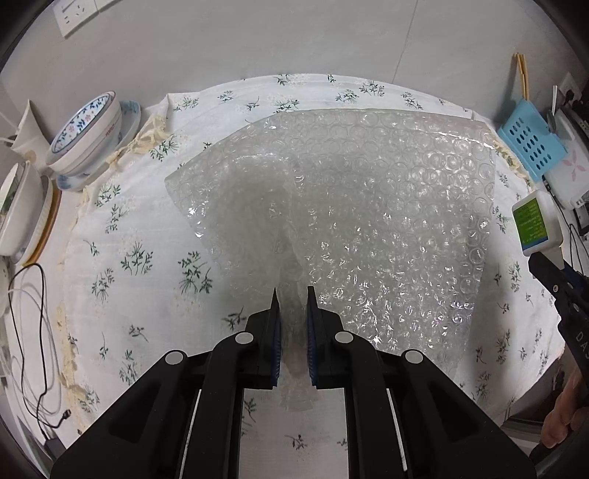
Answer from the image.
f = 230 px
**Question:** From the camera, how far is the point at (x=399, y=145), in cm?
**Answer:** about 13.9 centimetres

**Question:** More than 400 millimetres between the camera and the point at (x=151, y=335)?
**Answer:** no

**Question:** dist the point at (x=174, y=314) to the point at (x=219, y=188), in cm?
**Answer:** about 12.9 centimetres

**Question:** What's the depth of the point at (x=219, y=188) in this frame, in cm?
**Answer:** about 13.6 centimetres

